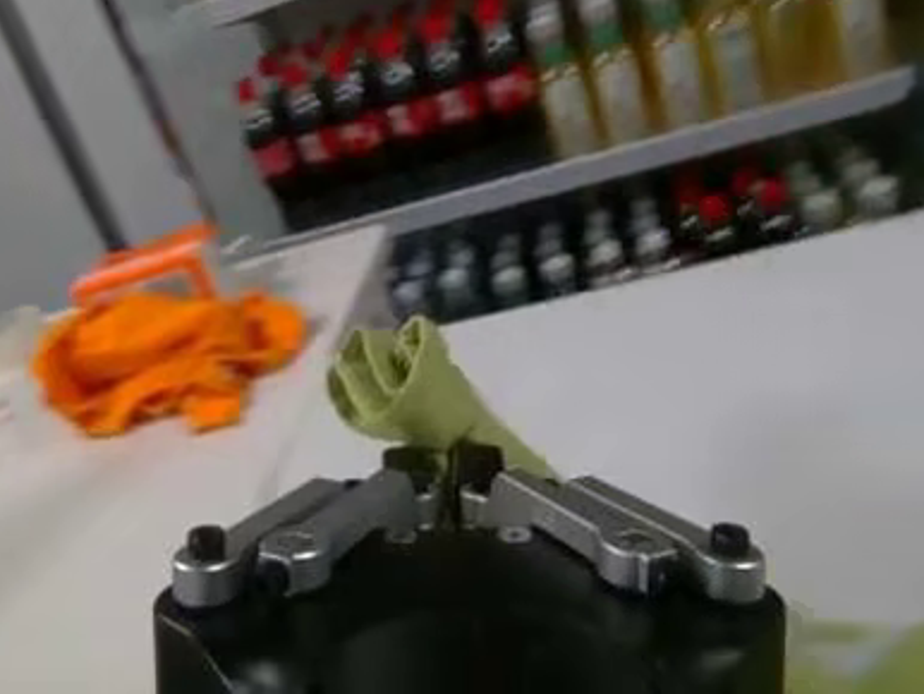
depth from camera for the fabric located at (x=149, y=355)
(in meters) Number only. 0.699
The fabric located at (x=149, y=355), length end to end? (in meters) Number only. 0.227
